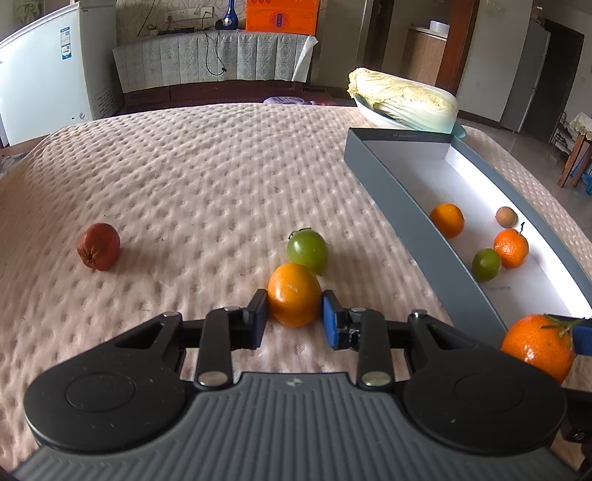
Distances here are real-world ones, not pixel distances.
Straight-line distance, point 364,207 to point 235,292: 0.142m.
Of the pair point 236,113 and point 235,292, the one farther out is point 236,113.
The distance of point 236,113 from point 198,184 is about 0.177m.
In terms of distance to the camera, between point 233,299 and point 198,184 the larger belongs to point 198,184.
The Euclidean distance from point 97,51 to point 467,105 measures 3.056m.
Of point 467,105 and point 364,207, the one with the larger depth is point 467,105.
Measured from the camera, point 97,51 is 1.031m away.
